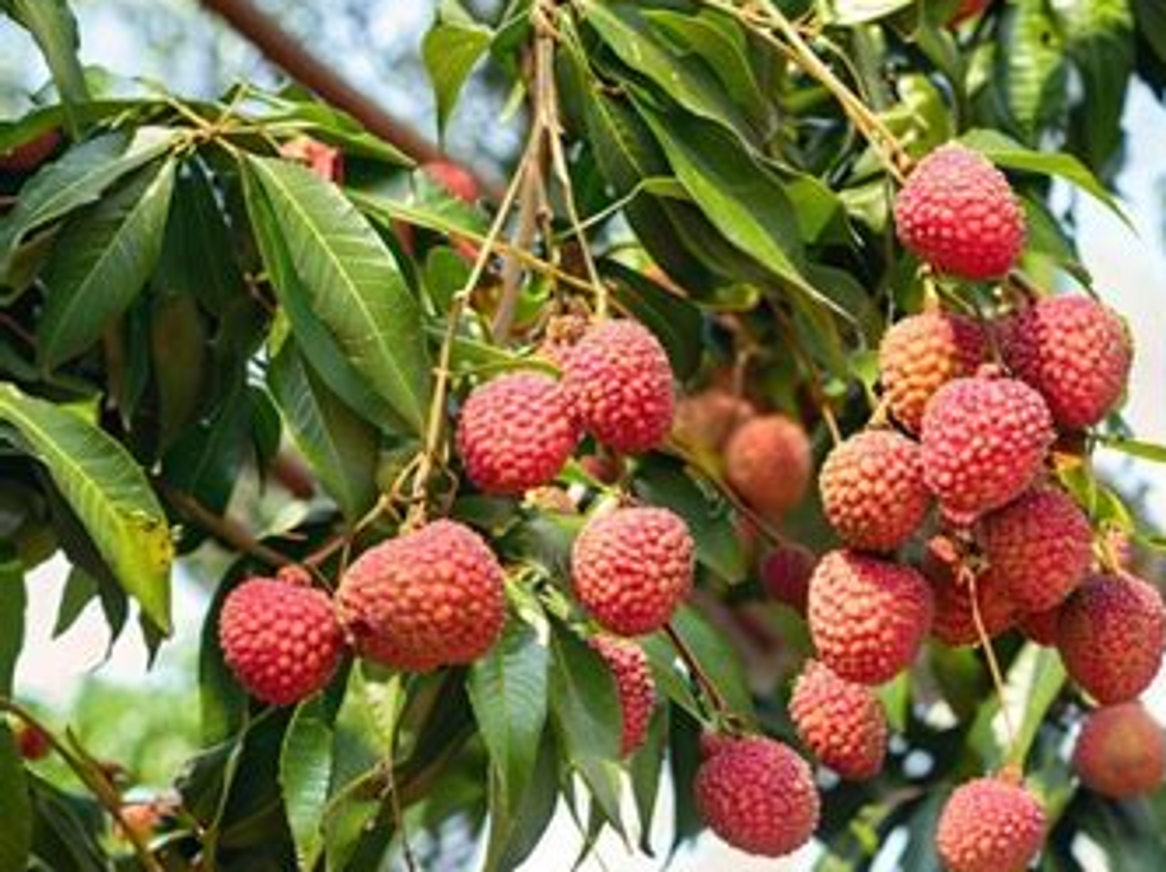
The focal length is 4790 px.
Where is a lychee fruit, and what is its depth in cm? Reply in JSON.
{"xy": [425, 600], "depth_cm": 119.7}
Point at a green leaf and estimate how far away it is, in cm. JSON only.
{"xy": [348, 285], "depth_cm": 128.5}
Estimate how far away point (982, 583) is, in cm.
125.7
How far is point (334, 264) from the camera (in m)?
1.290
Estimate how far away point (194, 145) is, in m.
1.361
